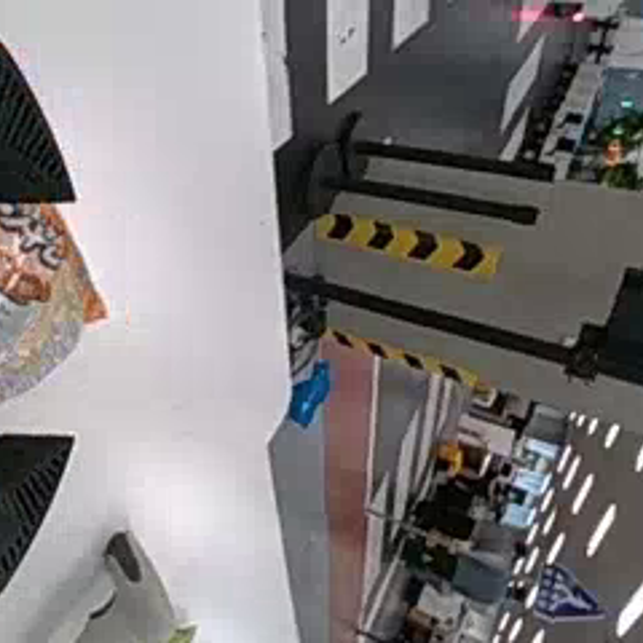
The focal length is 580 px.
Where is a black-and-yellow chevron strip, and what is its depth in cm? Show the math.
Location: (408, 245)
Endpoints: (317, 224), (497, 264)
Apparent span = sqrt((497 - 317)^2 + (264 - 224)^2) = 184 px
Physical span: about 77.5 cm
Depth = focal length * physical span / apparent span = 580 * 77.5 / 184 = 244.3 cm
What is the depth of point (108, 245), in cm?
41.9
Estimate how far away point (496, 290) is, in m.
2.23
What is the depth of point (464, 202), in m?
2.20
